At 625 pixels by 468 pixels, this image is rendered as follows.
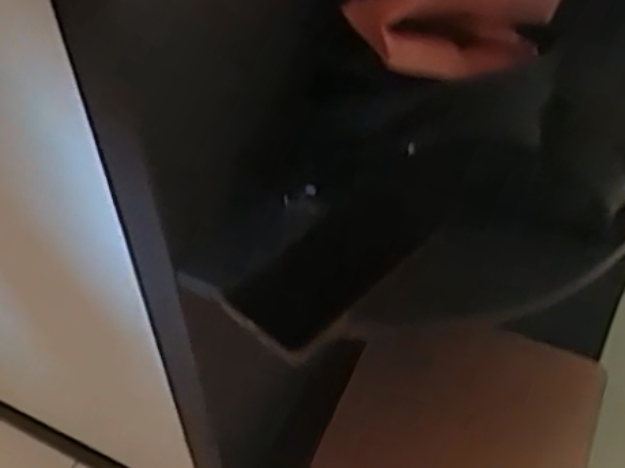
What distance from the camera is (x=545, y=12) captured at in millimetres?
640

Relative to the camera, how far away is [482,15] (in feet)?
2.130

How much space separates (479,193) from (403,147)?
2.74 inches

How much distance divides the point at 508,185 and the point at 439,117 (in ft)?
0.244

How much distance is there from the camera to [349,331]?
934mm

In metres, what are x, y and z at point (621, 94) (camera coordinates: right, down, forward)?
(0.362, -0.164, 0.969)

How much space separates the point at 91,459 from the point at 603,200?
73.7 centimetres

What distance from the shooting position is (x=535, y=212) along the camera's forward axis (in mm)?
632

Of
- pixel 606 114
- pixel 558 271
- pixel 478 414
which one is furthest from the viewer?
pixel 606 114

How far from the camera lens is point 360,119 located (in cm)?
65.8

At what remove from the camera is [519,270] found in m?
0.611

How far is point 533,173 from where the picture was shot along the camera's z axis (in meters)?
0.625

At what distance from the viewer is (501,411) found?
35.56 inches

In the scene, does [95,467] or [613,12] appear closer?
[613,12]

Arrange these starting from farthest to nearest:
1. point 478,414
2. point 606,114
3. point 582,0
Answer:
1. point 606,114
2. point 478,414
3. point 582,0

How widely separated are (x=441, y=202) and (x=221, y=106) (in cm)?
19.8

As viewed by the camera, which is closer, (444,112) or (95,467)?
(444,112)

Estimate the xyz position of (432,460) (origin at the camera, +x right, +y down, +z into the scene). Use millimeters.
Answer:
(133, 251, 936)

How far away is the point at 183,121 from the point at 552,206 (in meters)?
0.311

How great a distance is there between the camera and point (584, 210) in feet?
2.023

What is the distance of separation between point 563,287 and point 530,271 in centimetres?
2.6

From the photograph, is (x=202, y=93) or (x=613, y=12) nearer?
(x=202, y=93)

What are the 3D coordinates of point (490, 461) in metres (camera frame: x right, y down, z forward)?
(0.193, 0.246, 0.914)
